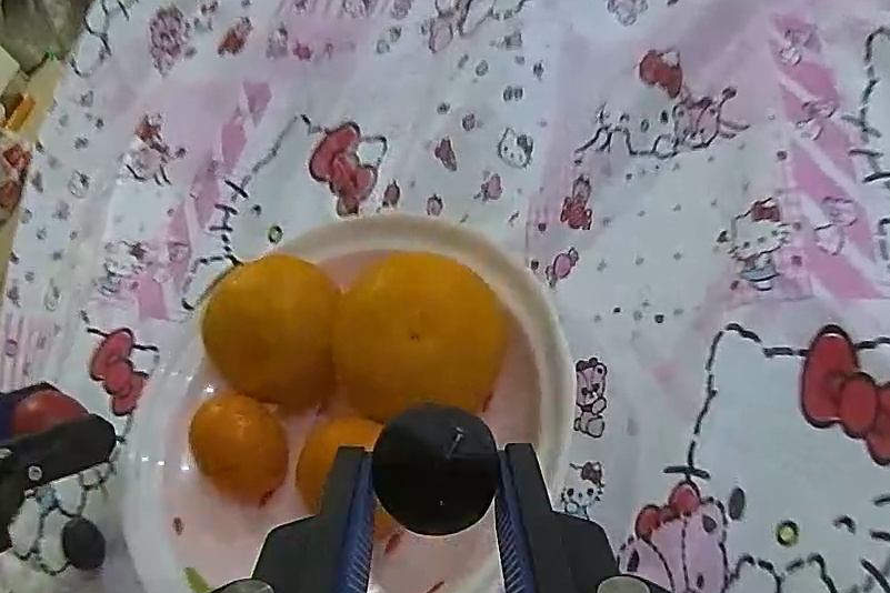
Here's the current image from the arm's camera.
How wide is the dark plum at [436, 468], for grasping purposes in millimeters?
Probably around 22 millimetres.
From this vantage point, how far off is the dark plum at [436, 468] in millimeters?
The camera is 112 millimetres from the dark plum at [436, 468].
